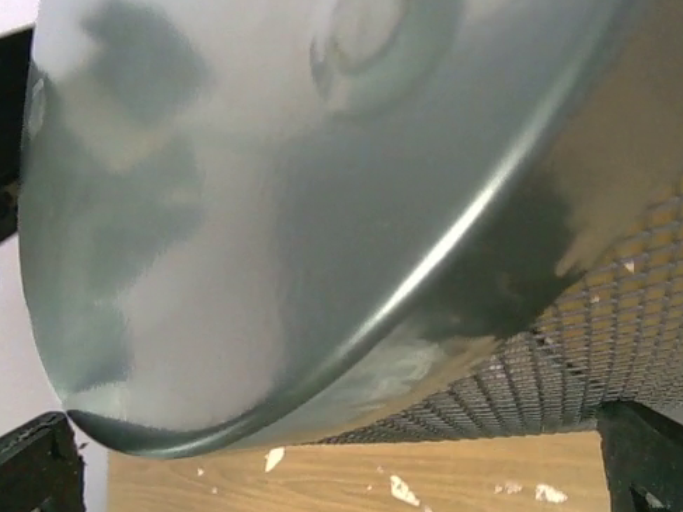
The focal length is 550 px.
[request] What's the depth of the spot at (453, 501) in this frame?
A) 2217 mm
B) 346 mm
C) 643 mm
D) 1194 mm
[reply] B)
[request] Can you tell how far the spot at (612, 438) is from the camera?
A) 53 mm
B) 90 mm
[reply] B)
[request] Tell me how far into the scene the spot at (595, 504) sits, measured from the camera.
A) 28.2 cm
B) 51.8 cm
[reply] A)
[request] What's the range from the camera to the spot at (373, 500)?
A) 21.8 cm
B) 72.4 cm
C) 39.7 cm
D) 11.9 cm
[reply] C)
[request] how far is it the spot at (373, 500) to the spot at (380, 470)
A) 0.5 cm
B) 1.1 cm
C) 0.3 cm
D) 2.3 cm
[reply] D)
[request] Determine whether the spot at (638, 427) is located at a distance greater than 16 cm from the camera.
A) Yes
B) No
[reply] B)
